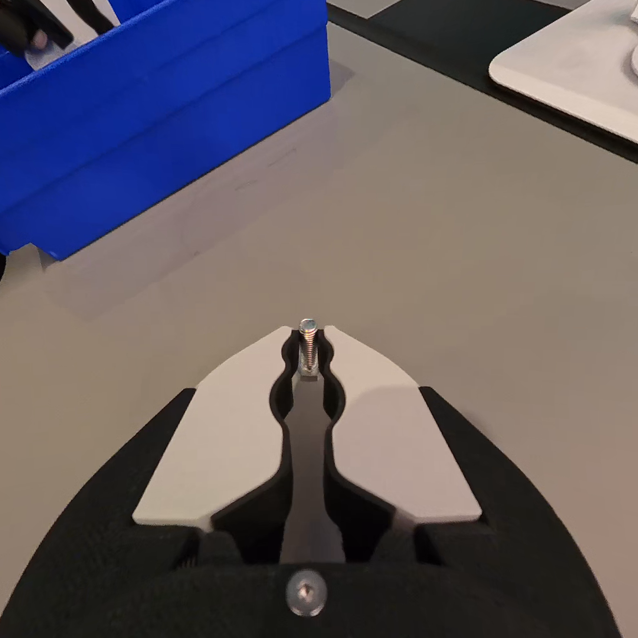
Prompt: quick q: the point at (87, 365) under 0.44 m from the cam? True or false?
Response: True.

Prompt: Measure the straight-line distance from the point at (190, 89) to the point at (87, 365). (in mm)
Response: 196 mm.

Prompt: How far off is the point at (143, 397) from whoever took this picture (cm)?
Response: 19.4 cm.

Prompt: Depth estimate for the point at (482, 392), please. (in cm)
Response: 15.9 cm.

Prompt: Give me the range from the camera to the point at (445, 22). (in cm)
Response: 34.8 cm.

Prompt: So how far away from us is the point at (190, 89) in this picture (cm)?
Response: 25.0 cm.

